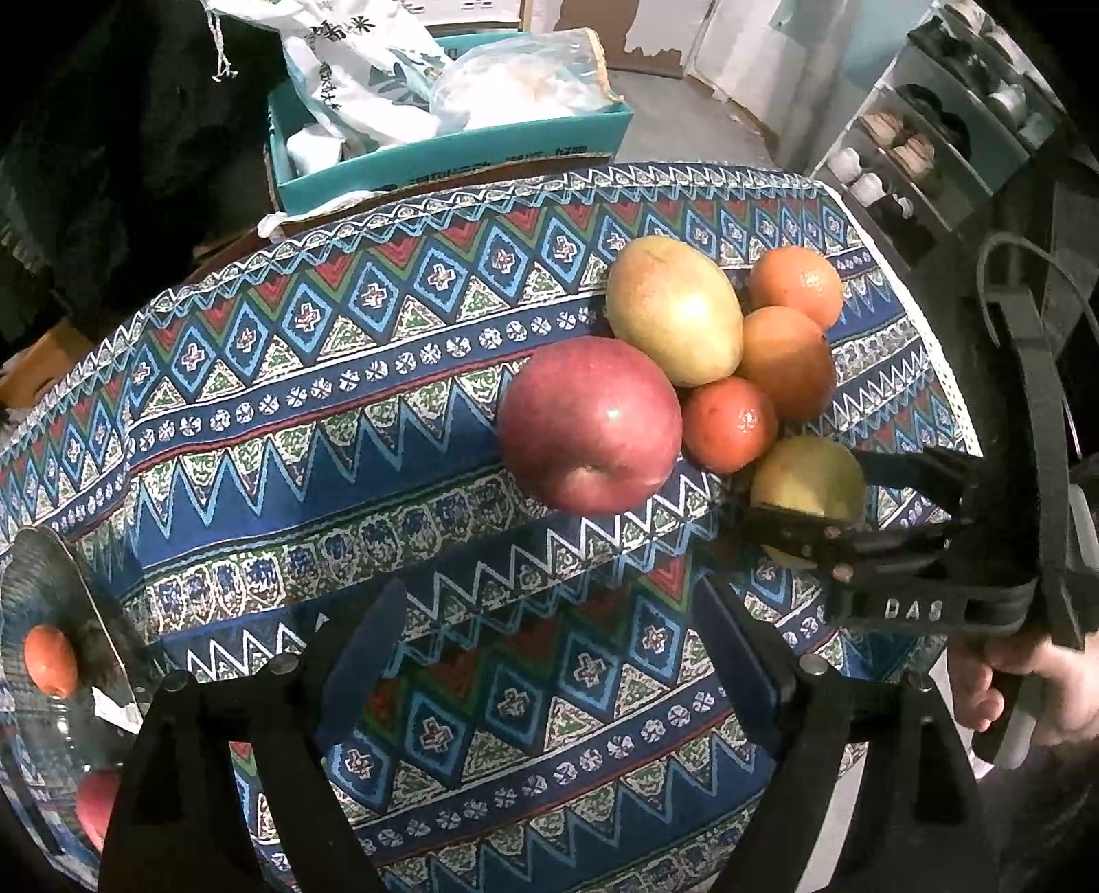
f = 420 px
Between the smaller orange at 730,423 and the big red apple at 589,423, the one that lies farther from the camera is the smaller orange.
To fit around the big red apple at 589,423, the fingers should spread seven centimetres.
